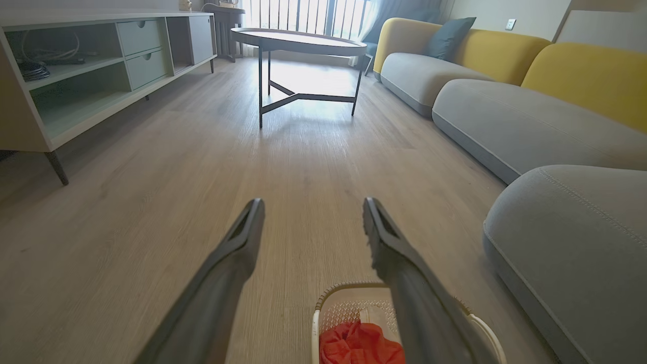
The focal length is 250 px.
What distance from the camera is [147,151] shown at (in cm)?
109.2

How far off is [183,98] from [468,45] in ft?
7.686

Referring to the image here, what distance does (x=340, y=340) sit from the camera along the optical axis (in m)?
0.483

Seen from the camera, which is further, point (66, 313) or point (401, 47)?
point (401, 47)

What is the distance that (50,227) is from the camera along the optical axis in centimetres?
70.3

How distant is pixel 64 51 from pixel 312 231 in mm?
1245

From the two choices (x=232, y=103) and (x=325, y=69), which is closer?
(x=232, y=103)

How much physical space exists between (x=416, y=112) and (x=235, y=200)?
160.7cm

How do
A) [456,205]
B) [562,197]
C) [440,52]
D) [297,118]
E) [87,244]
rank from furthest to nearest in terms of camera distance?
[440,52]
[297,118]
[456,205]
[87,244]
[562,197]

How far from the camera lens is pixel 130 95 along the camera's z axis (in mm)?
1125

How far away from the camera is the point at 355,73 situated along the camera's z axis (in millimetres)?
2961

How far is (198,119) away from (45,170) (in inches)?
27.88

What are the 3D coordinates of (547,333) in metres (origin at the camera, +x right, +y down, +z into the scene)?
(0.497, 0.336, 0.538)

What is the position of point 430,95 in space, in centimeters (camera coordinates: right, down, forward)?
(75.7, -62.1, 174.7)

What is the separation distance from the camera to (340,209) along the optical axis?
0.911 metres

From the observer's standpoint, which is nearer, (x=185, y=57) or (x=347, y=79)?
(x=185, y=57)

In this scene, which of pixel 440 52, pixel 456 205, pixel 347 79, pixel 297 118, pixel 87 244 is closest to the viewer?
pixel 87 244

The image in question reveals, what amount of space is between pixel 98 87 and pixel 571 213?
1791mm

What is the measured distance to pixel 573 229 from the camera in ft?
1.593

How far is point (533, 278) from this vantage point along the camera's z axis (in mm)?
562

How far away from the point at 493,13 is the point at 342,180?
8.029ft

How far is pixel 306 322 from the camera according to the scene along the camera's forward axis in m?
0.570

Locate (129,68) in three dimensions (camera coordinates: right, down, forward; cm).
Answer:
(-91.3, -53.6, 111.9)
